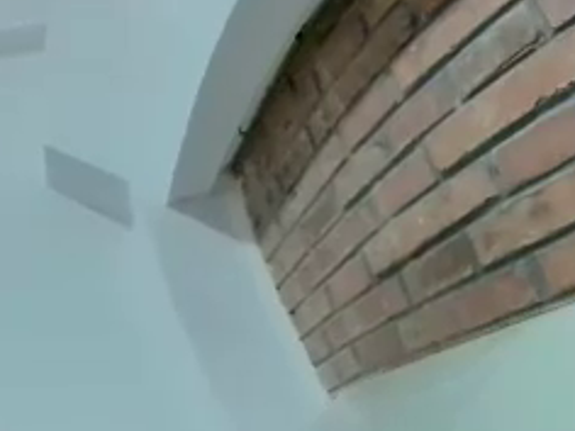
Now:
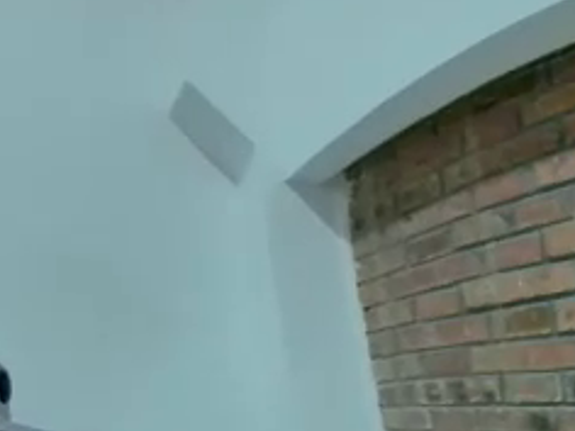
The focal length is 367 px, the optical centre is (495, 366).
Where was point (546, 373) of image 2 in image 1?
[486, 329]
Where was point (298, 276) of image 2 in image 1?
[205, 300]
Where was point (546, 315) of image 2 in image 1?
[462, 250]
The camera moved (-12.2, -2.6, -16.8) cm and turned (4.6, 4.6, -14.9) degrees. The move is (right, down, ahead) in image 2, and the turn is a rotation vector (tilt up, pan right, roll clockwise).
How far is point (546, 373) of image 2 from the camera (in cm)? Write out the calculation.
Same point in image 1: (486, 329)
Lens distortion: small
Corrected for the turn = (486, 329) rotated by (-4.6, -4.6, 14.9) degrees = (463, 353)
Disparity in x = 463 - 546 = -83 px
Pixels from centre = 463 - 495 = -32 px
Depth = (focal length × move right - pixels from centre × move ahead) / disparity = (367 × (-12.2) - (-32) × (-16.8)) / (-83) = (-4477.4 - 537.6) / (-83) = -5015 / (-83) = 60.4 cm
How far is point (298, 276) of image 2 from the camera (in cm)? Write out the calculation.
Same point in image 1: (205, 300)
Lens distortion: too large to triangulate
Depth ≈ 71.4 cm
